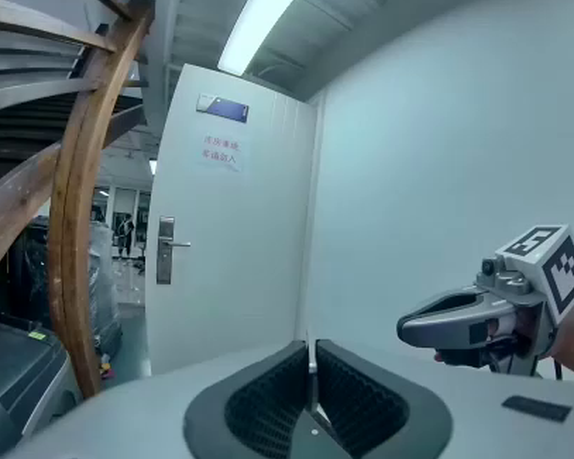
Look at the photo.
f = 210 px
Which one is closer to the lens, the key seen at (310, 376) or the point at (250, 178), in this image? -> The key seen at (310, 376) is the nearer one.
How distant is the point at (237, 280) from the key seen at (310, 376)? In feet, please. Round it. -> It comes to 4 feet.
If I'm looking through this camera, how far away is the white door seen at (231, 247)? In feet, please. Round it. -> 4 feet.
How far is the point at (329, 399) to the white door seen at (231, 247)? In feet, please. Round it. -> That's roughly 4 feet.
what depth is the point at (268, 118) at
In feet, please. Round it. -> It's about 4 feet away.
Can you see whether the point at (237, 280) or the point at (127, 269) is farther from the camera? -> The point at (127, 269).
Am I right that the point at (329, 399) is closer to the camera than the point at (191, 183), or not? -> Yes
I want to know how far the point at (117, 161) is from the camera. In feet, please. Round it. -> Approximately 12 feet.
